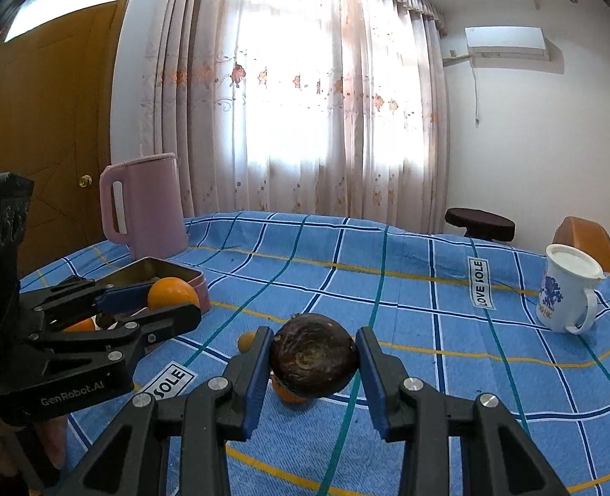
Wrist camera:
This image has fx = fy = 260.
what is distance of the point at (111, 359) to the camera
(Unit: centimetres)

7.9 centimeters

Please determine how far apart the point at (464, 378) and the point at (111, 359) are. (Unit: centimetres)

25.4 centimeters

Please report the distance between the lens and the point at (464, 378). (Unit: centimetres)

18.0 centimeters

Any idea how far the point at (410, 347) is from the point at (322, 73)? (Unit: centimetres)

149.6 centimeters

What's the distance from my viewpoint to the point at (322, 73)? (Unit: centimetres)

125.1 centimeters

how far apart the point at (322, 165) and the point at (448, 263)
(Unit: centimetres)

121.9 centimeters

